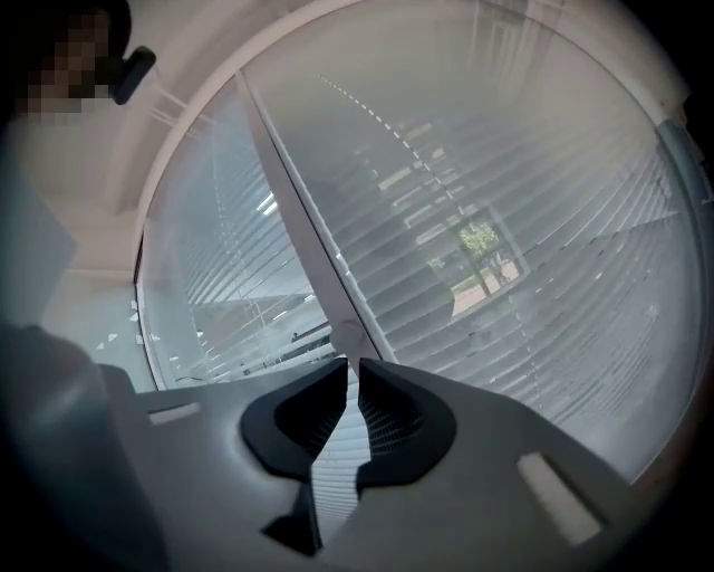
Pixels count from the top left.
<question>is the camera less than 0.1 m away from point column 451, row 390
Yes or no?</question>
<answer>yes</answer>
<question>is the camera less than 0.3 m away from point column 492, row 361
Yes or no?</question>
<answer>yes</answer>
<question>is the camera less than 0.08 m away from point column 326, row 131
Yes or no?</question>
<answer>no</answer>
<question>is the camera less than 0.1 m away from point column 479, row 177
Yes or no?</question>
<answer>no</answer>
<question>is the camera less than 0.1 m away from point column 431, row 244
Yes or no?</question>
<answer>no</answer>
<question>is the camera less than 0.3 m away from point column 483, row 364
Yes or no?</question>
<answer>yes</answer>
